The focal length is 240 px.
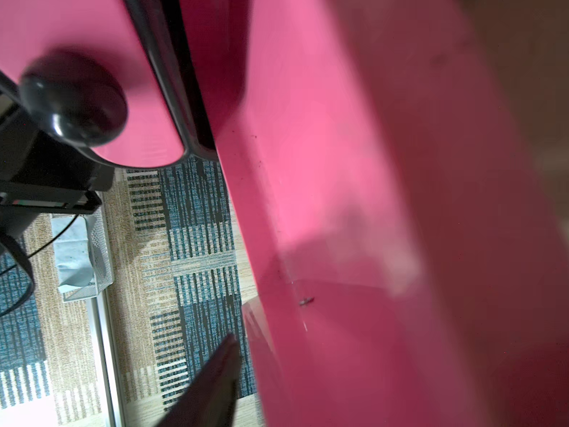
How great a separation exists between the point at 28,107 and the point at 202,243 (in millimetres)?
537

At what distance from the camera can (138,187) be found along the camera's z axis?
563mm

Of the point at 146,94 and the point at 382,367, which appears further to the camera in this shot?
the point at 146,94

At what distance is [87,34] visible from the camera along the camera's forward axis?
0.08 meters

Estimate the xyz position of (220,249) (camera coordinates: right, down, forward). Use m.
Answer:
(-0.156, 0.082, 0.609)

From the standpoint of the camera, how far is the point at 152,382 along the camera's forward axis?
1.937ft

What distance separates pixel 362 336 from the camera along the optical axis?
0.283 ft

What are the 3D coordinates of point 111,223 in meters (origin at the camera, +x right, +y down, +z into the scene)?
(-0.378, 0.019, 0.556)

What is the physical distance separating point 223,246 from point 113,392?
36.3cm

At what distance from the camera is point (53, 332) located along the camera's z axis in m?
0.54

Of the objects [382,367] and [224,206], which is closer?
[382,367]

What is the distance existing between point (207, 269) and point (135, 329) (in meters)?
0.19

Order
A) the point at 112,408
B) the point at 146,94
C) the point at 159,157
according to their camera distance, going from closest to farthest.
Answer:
the point at 146,94 < the point at 159,157 < the point at 112,408

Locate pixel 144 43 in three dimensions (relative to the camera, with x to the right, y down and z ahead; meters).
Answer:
(-0.051, -0.058, 0.091)

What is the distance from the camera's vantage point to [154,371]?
1.939ft

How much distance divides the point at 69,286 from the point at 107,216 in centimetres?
16.6

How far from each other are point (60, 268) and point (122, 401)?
0.33 metres

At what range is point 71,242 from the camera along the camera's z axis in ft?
1.43

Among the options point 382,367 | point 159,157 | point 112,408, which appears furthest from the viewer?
point 112,408

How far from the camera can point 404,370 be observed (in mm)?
70

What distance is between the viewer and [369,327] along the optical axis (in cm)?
8.7

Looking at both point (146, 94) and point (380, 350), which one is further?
point (146, 94)

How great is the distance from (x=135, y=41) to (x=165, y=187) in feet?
1.75
